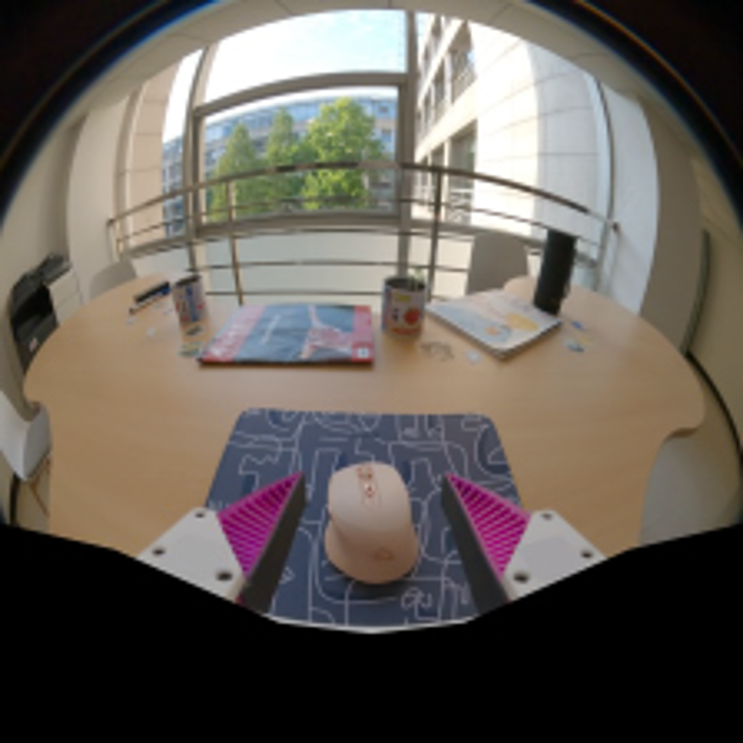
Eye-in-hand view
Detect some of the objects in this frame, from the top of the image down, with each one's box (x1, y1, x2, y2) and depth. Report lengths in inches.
black cylindrical speaker: [534, 229, 577, 315], 21.6 in
white chair: [464, 232, 527, 295], 49.5 in
white and red mug: [381, 275, 428, 338], 18.0 in
white and red mug: [172, 275, 206, 325], 19.7 in
white book: [428, 289, 561, 358], 21.7 in
red and blue magazine: [199, 302, 375, 365], 19.3 in
dark blue mouse pad: [206, 408, 521, 627], 11.7 in

